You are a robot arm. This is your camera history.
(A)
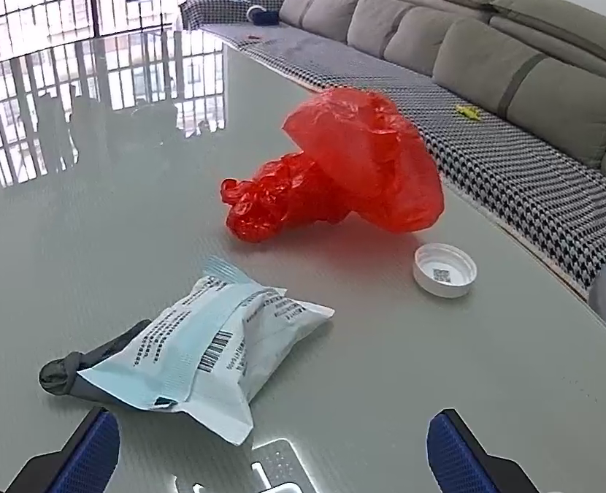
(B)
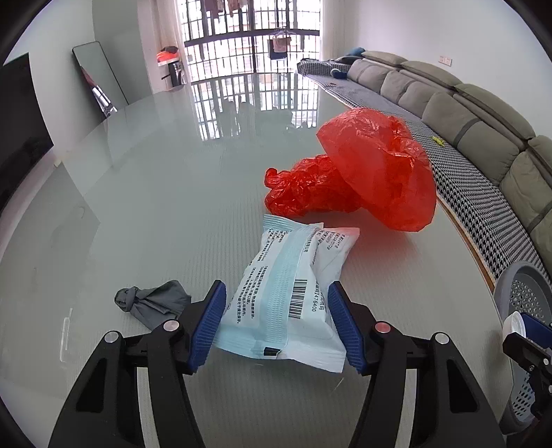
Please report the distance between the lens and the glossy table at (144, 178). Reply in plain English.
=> Roughly 249 millimetres.
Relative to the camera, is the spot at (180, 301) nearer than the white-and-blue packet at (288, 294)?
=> no
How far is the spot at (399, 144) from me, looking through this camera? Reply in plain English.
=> 106 millimetres or so.
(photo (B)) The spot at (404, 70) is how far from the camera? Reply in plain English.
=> Roughly 1425 millimetres from the viewpoint.
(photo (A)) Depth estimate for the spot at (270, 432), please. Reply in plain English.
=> It's roughly 183 millimetres from the lens.
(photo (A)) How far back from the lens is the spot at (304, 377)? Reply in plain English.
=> Looks like 209 millimetres.
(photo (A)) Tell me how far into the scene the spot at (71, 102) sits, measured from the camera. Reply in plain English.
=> Approximately 528 millimetres.
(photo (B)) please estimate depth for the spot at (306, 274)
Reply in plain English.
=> It's about 110 millimetres away.
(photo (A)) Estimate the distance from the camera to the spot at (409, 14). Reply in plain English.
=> It's about 1871 millimetres away.
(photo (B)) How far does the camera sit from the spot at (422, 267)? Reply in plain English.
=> Its depth is about 148 millimetres.
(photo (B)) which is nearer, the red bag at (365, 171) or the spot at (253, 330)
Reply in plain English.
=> The spot at (253, 330), it seems.
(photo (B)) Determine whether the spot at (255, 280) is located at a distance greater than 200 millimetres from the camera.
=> no
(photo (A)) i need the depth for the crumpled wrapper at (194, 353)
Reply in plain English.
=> 168 millimetres, roughly.
